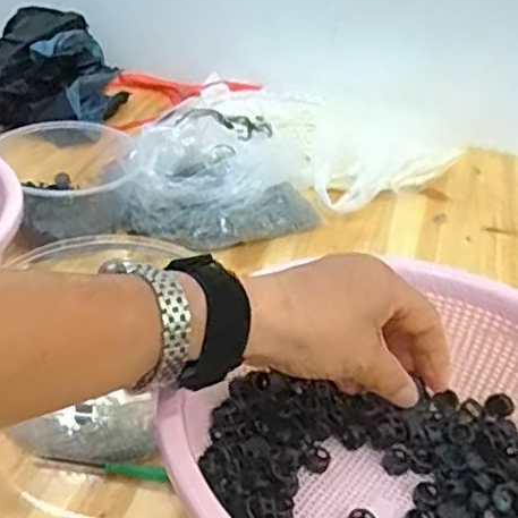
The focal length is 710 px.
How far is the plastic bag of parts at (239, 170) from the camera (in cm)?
74.6
